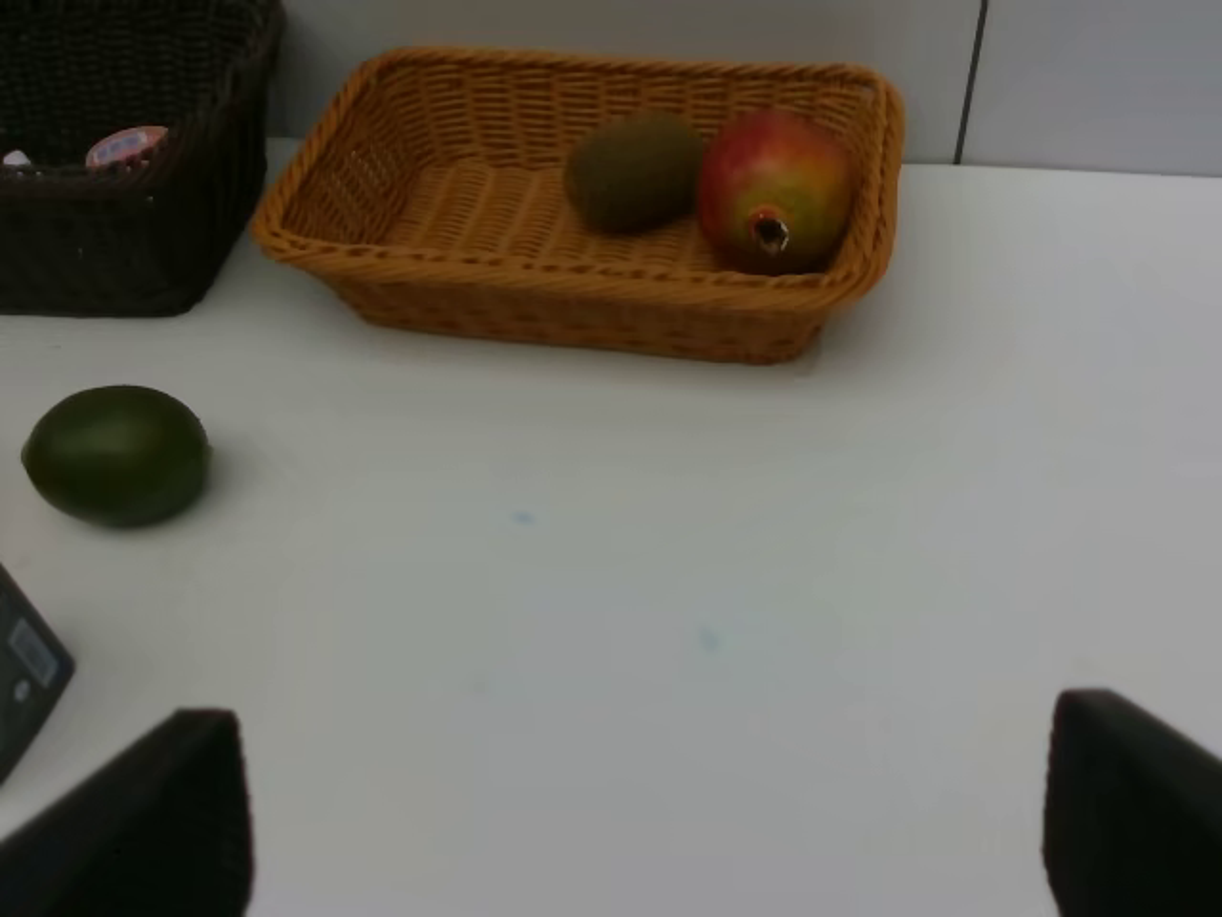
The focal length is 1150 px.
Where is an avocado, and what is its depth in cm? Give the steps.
Position in the image: (115, 457)
Opposite edges: (116, 386), (116, 528)
Size in pixels = 528 − 386 = 142 px
Real size ≈ 6.1 cm
Depth = focal length × real size ÷ size in pixels = 1150 × 6.1 ÷ 142 = 49.4 cm
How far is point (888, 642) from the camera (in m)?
0.442
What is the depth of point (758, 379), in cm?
55.0
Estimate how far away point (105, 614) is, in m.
0.485
